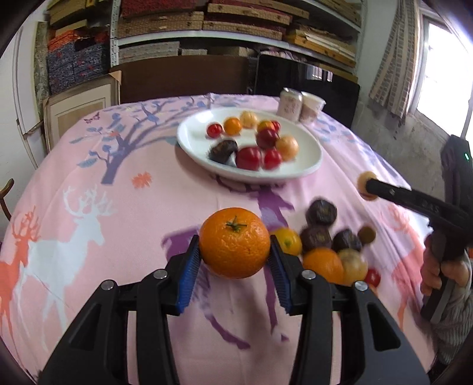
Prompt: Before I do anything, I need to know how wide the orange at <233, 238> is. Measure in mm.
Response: about 42 mm

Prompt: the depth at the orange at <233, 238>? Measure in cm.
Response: about 10 cm

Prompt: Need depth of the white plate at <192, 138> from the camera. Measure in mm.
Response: about 306 mm

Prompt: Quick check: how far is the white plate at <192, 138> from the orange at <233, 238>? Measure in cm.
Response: about 25 cm

